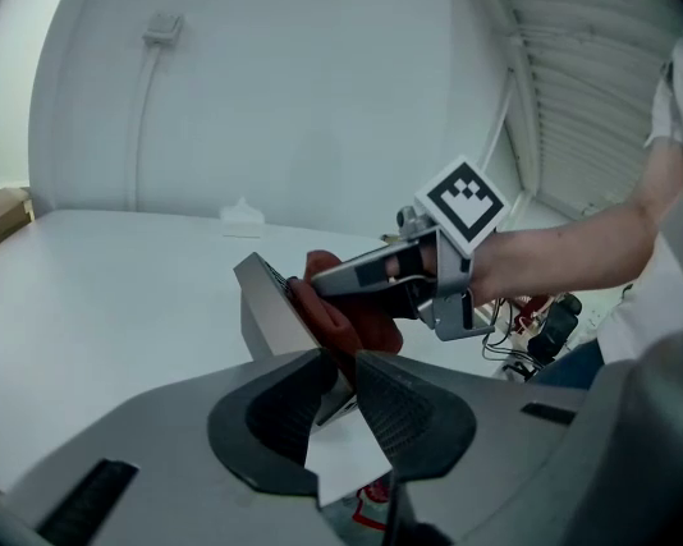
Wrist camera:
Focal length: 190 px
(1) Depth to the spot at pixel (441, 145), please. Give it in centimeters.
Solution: 86.7
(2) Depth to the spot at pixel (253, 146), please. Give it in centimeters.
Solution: 46.7
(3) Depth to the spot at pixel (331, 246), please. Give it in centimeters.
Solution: 57.5
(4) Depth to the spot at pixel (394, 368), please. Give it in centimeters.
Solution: 7.5
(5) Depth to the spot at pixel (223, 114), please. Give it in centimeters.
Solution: 37.1
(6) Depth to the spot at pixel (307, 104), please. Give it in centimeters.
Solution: 46.5
